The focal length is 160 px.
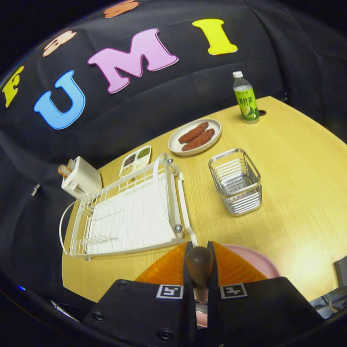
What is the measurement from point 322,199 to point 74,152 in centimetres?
105.7

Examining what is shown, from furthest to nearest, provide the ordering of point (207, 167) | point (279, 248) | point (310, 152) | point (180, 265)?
1. point (207, 167)
2. point (310, 152)
3. point (279, 248)
4. point (180, 265)

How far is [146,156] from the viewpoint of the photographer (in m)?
0.605

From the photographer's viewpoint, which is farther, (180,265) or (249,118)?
(249,118)

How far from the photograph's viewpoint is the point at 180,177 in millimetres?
439

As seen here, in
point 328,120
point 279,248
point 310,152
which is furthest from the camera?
point 328,120

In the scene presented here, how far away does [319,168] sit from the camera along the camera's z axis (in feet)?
0.757

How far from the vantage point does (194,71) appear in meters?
0.556

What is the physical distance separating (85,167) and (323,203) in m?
0.800

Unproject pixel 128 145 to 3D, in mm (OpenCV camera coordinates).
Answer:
(-240, -165, 797)

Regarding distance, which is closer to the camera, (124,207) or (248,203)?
(248,203)

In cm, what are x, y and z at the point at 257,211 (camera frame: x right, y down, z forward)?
(15.8, 8.4, 26.2)

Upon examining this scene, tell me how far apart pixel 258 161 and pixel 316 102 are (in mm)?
695

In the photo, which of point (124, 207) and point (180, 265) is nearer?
point (180, 265)

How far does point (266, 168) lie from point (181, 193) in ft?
0.707

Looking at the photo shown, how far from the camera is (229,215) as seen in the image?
294 millimetres

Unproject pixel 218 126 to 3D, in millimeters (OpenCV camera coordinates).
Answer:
(146, -184, 496)

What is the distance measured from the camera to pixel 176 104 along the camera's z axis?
664 millimetres

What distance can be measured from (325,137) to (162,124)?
2.185 ft

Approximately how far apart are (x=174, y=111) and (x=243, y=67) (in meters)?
0.437

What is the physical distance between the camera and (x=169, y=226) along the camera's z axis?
229mm

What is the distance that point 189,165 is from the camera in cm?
46.4

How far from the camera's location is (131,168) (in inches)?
23.80
